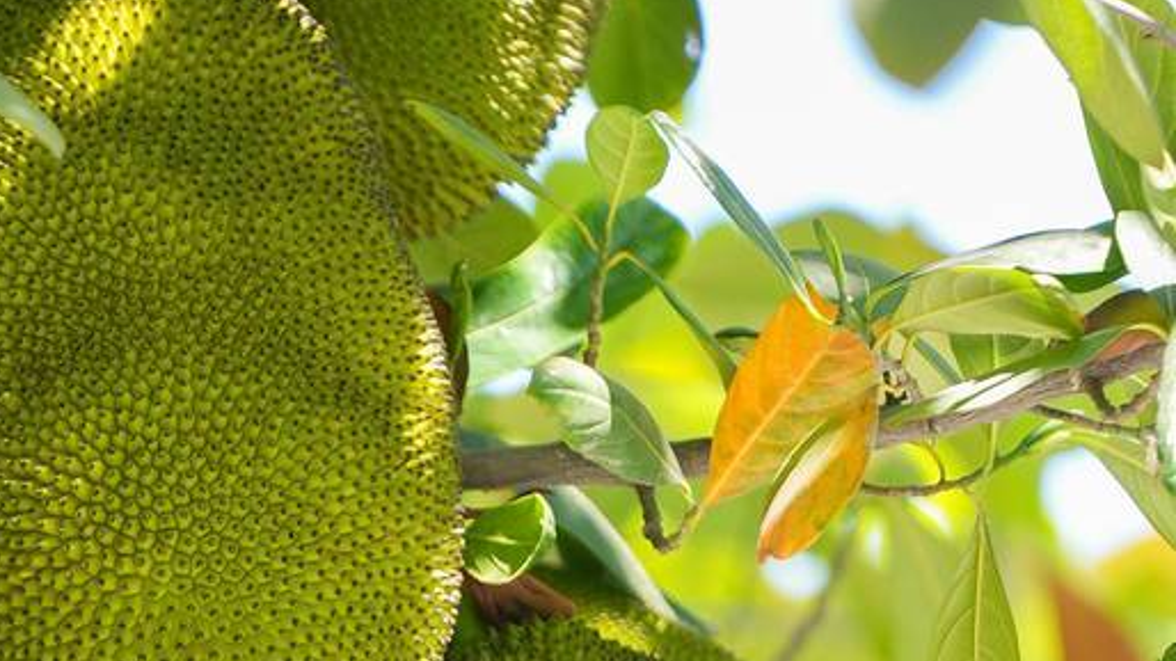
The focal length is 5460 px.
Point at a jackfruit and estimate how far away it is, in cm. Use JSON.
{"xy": [126, 394], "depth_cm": 198.8}
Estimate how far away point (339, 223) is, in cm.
205.4
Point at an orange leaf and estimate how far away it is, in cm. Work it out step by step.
Pixel: (797, 415)
Edges: (767, 556), (827, 307)
Apparent size = √((827 − 767)² + (556 − 307)²) = 256 px
Physical size ≈ 9.6 cm
Distance = focal length × physical size ÷ apparent size = 5460 × 9.6 ÷ 256 = 204.8 cm
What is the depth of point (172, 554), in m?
1.980
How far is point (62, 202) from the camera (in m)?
2.027
